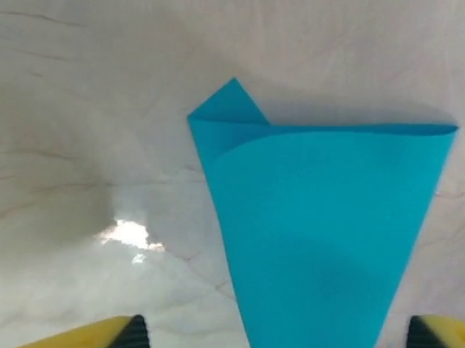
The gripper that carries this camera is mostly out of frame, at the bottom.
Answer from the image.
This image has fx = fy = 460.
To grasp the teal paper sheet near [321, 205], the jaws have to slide right.
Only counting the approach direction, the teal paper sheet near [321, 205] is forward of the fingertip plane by 4 cm.
